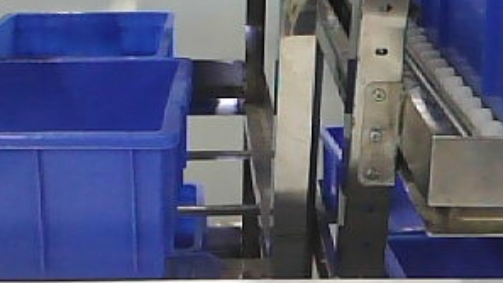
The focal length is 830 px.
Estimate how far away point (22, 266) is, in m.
0.91
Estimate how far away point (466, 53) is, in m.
0.97
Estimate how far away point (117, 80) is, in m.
1.20
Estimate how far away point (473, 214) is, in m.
0.81
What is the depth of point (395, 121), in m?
0.89
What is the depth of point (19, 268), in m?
0.91
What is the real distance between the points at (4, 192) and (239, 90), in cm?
83.1
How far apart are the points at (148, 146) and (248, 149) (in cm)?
56.0
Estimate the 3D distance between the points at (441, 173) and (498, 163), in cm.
5.4
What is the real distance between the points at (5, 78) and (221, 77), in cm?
56.4
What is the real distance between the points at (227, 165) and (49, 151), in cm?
147.4
